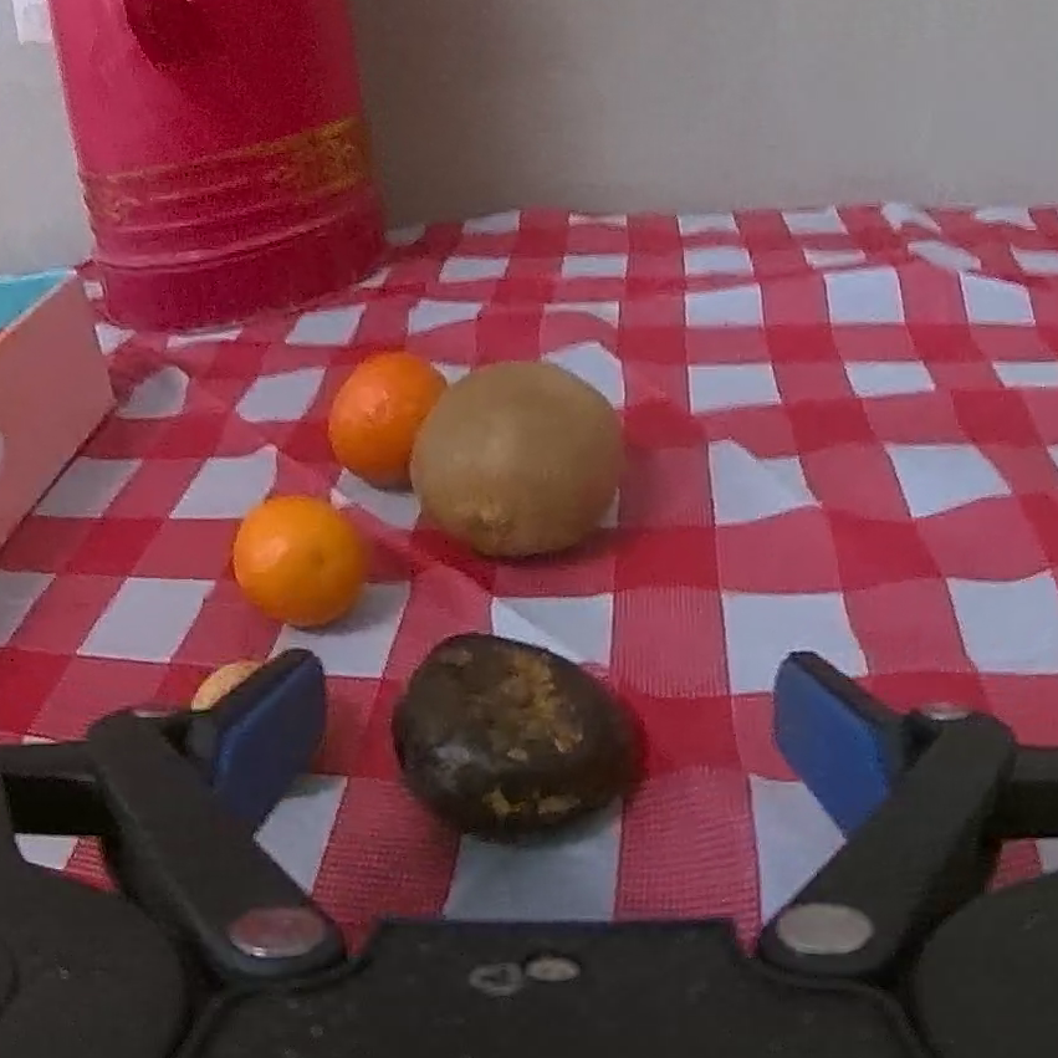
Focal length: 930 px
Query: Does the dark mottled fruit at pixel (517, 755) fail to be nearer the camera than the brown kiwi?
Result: No.
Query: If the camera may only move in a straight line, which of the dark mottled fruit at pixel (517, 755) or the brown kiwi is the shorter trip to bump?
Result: The dark mottled fruit.
